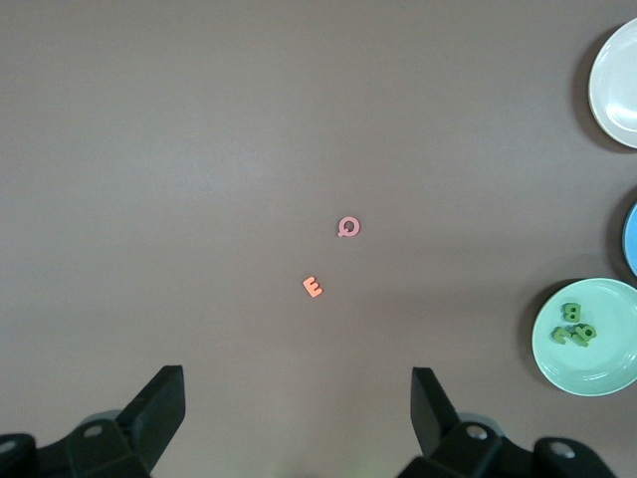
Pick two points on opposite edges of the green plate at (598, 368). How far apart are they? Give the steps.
True size ≈ 19.4 cm
Edge pixels: (584, 280), (584, 395)
Apparent size = 395 - 280 = 115 px
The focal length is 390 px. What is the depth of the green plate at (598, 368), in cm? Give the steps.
Distance = focal length * true size / apparent size = 390 * 19.4 / 115 = 65.8 cm
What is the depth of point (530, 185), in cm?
62.2
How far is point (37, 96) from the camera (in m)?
0.632
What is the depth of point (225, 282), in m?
0.659
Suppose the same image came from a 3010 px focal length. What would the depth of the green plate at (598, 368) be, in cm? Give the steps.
Distance = focal length * true size / apparent size = 3010 * 19.4 / 115 = 507.8 cm
